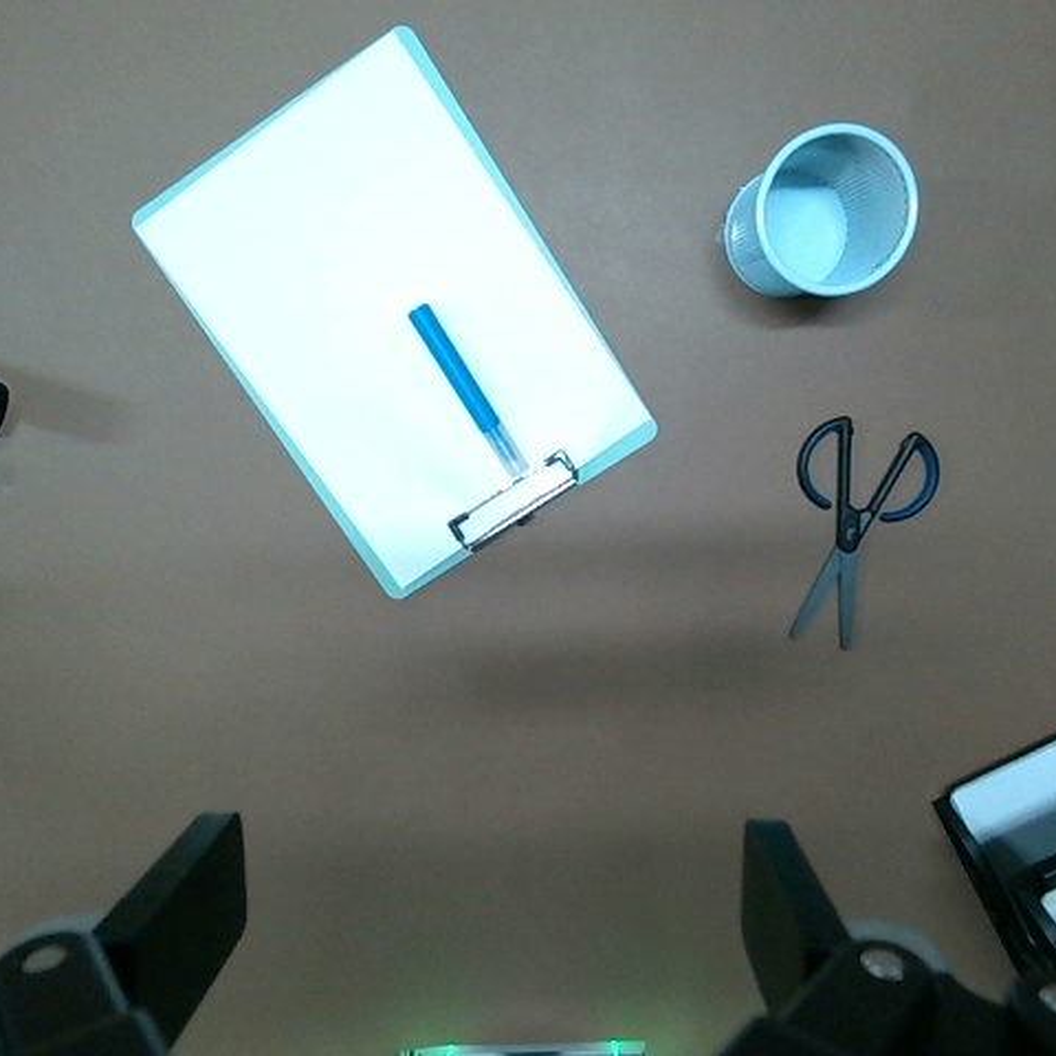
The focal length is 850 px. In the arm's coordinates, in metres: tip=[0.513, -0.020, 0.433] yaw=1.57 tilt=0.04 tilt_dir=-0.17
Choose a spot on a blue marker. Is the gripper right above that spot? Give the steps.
Blue marker: pixel (423, 317)
Where the gripper would land: (540, 521)
Gap right in the picture ≈ -0.073 m
Gap up in the picture ≈ 0.138 m
Picture right, in the arm's axes = (cos(yaw), sin(yaw)) = (cos(1.57), sin(1.57)) = (0.001, 1.000)
Picture up, in the arm's axes = (-sin(yaw), cos(yaw)) = (-1.000, 0.001)
Move = gap right × picture right + gap up × picture up = -0.073 × (0.001, 1.000) + 0.138 × (-1.000, 0.001) = (-0.138, -0.073) m
Goal = tip + move = (0.513, -0.020) + (-0.138, -0.073) = (0.375, -0.093) m
Length of the move = √((-0.138)² + (-0.073)²) = 0.156 m
Lined up (within 0.02 m)? 0.156 ≥ 0.02, so no
